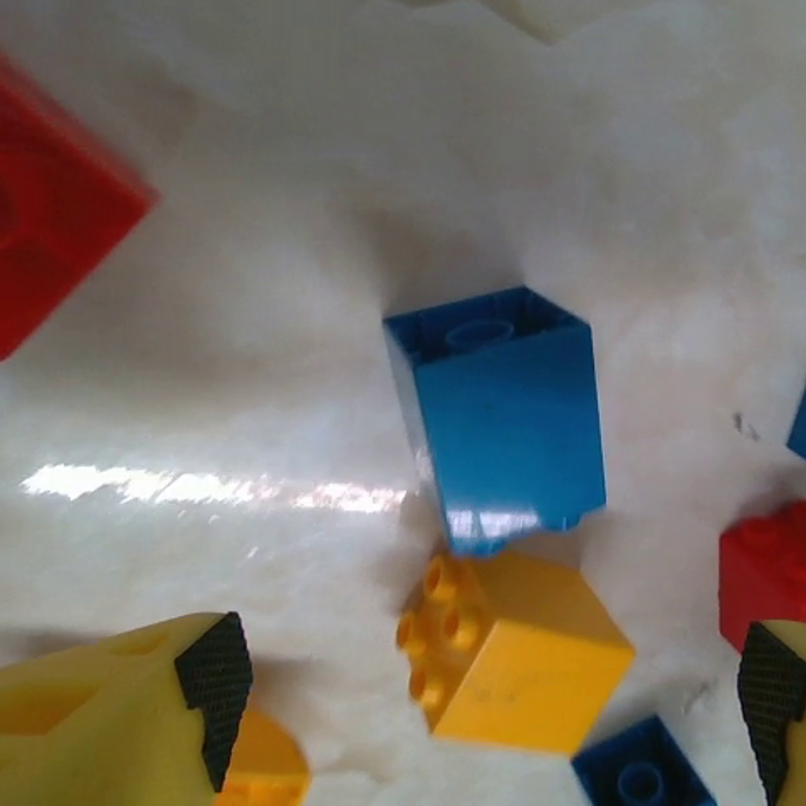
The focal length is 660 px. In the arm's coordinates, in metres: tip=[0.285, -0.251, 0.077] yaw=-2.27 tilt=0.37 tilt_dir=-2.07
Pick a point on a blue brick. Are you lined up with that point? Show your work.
Blue brick: pixel (501, 420)
Spot straight below the gripper: (434, 535)
Offset right in the image ≈ 0.012 m
Offset up in the image ≈ 0.022 m
Image right, in the arm's axes = (cos(yaw), sin(yaw)) = (cos(-2.27), sin(-2.27)) = (-0.644, -0.765)
Image up, in the arm's axes = (-sin(yaw), cos(yaw)) = (0.765, -0.644)
Move = offset right * image right + offset up * image up = 0.012 * (-0.644, -0.765) + 0.022 * (0.765, -0.644) = (0.009, -0.023) m
Target = tip + move = (0.285, -0.251) + (0.009, -0.023) = (0.294, -0.274) m
Length of the move = sqrt(0.009^2 + (-0.023)^2) = 0.025 m
Lined up (within 0.02 m)? 0.025 >= 0.02, so no
